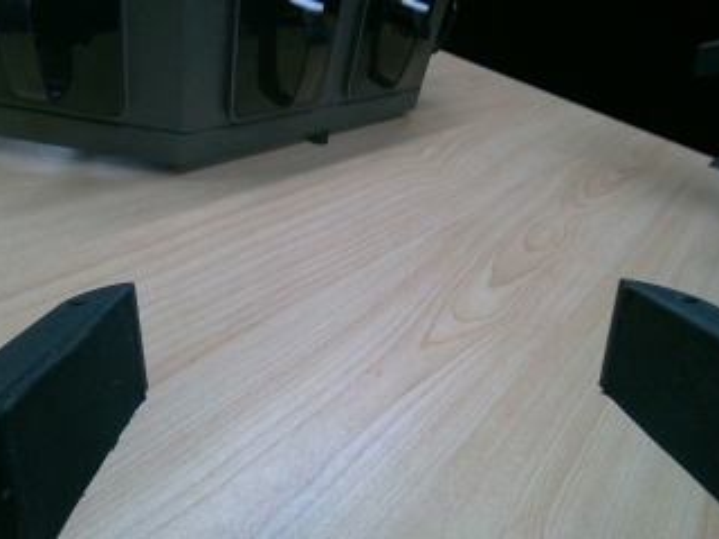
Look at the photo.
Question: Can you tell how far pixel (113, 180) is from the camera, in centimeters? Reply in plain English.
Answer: From the viewpoint of this photo, pixel (113, 180) is 28.7cm away.

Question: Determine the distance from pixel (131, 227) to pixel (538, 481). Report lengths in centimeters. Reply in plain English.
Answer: The vector from pixel (131, 227) to pixel (538, 481) has a length of 22.6cm.

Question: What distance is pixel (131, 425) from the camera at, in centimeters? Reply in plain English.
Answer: The z-distance from the camera to pixel (131, 425) is 16.7cm.

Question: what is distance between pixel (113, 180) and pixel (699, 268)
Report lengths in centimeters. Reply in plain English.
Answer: The 3D distance between pixel (113, 180) and pixel (699, 268) comes to 40.5cm.

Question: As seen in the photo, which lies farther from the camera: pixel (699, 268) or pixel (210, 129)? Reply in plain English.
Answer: Depth comparison of pixel (699, 268) and pixel (210, 129): the farther is pixel (699, 268).

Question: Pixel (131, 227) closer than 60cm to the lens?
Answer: Yes.

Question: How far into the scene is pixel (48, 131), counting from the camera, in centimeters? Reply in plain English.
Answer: In this image, the depth of pixel (48, 131) is roughly 27.8cm.

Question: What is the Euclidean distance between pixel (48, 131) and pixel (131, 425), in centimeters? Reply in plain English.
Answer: In the real scene, pixel (48, 131) and pixel (131, 425) are separated by 20.7cm, point to point.

